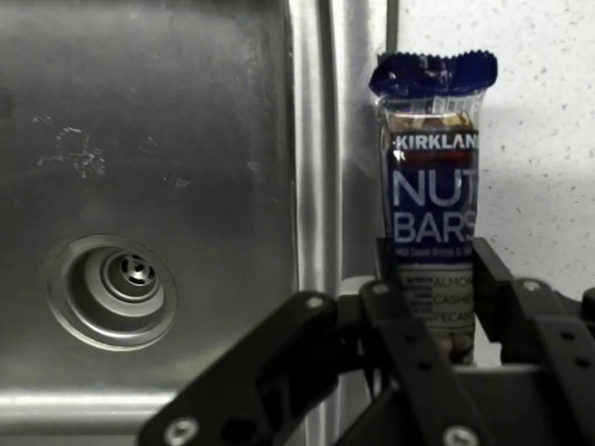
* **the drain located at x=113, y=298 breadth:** 11.6 centimeters.
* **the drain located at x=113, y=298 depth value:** 44.8 centimeters.
